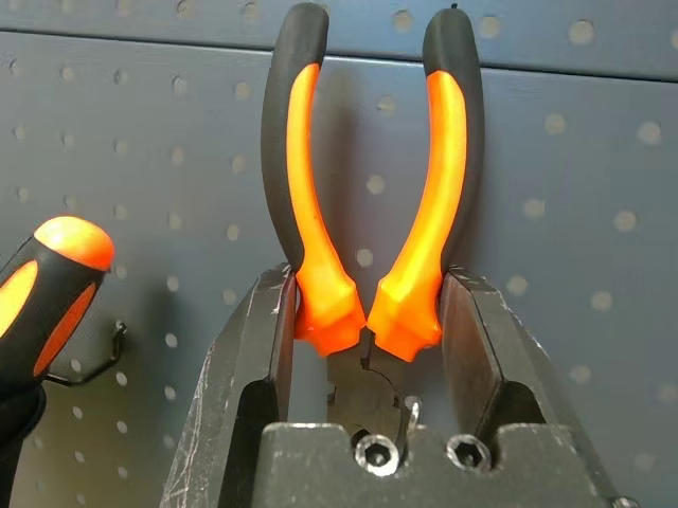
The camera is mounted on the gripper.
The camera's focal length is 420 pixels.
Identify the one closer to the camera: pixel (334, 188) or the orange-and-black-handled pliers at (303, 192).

The orange-and-black-handled pliers at (303, 192)

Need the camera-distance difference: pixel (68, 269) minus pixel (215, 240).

About -1.7 inches

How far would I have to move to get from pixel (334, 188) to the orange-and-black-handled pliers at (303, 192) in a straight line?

About 1.1 inches

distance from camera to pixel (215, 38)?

About 6.0 inches

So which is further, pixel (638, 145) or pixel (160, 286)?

Pixel (160, 286)

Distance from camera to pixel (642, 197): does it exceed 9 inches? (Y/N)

N

